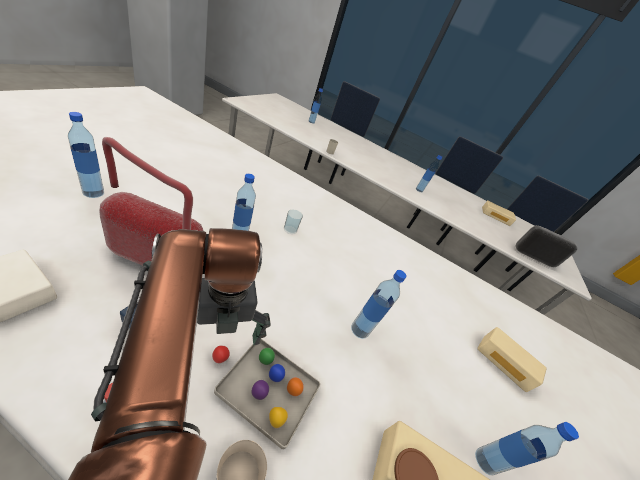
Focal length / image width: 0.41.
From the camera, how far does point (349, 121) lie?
3.300m

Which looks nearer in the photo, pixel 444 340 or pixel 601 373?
pixel 444 340

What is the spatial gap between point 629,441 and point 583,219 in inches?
117.71

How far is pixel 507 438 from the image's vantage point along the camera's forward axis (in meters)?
0.707

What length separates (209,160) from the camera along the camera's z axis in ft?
4.874

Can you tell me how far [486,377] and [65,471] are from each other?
1.168 meters

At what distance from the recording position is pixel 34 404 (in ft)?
1.899

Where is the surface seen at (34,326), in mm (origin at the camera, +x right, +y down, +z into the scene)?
(-695, 211, 681)

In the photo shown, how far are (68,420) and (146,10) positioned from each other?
3623 mm

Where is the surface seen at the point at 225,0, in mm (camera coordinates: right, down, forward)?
(-1304, -3305, 3859)

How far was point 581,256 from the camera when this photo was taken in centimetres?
329.4

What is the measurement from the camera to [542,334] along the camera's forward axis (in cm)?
127.1

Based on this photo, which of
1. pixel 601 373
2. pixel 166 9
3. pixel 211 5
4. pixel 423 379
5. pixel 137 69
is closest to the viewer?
pixel 423 379

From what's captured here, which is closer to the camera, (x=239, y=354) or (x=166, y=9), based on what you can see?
(x=239, y=354)

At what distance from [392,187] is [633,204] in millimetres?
2861

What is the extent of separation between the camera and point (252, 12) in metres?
3.765

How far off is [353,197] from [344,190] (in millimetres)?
149

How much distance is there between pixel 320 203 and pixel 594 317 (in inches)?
133.67

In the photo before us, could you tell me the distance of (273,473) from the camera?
2.021ft

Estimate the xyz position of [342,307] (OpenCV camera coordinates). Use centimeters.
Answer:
(8.2, 24.7, 102.5)

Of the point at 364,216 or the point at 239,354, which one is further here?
the point at 364,216

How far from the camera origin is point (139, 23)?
9.408 feet

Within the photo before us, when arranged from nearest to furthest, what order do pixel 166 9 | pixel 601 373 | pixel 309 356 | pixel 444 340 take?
pixel 309 356 → pixel 444 340 → pixel 601 373 → pixel 166 9
